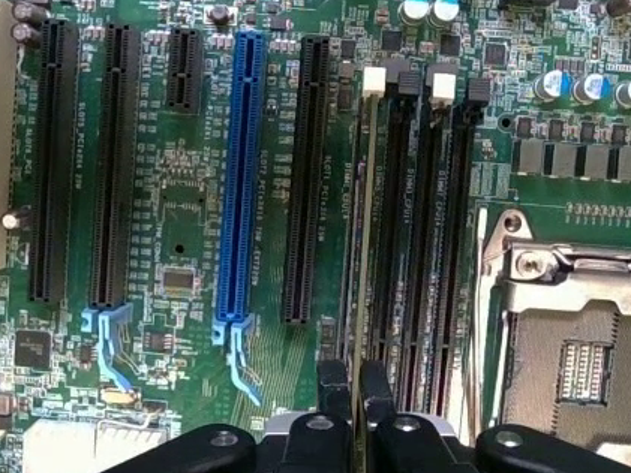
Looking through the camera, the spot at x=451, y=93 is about 0.169 m away.
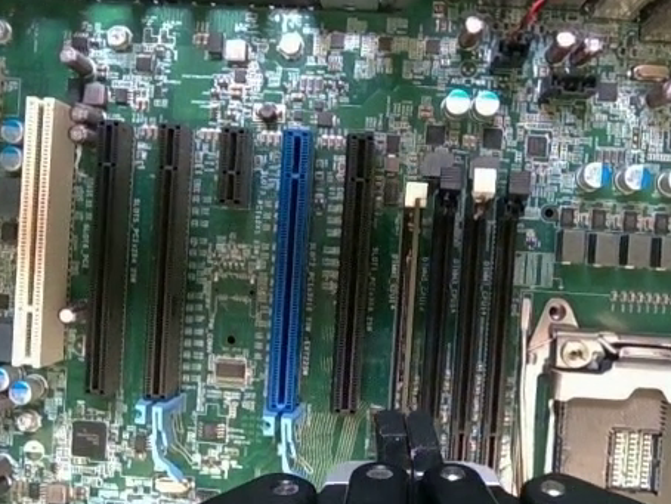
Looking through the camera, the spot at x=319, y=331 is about 0.193 m away.
